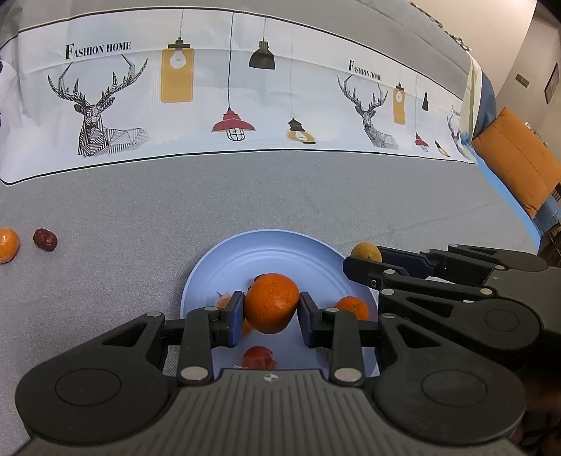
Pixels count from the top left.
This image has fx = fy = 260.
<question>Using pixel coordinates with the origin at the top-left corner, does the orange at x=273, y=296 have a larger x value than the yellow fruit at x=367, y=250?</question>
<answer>No.</answer>
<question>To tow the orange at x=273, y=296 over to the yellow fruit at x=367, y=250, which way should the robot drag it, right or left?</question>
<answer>Right.</answer>
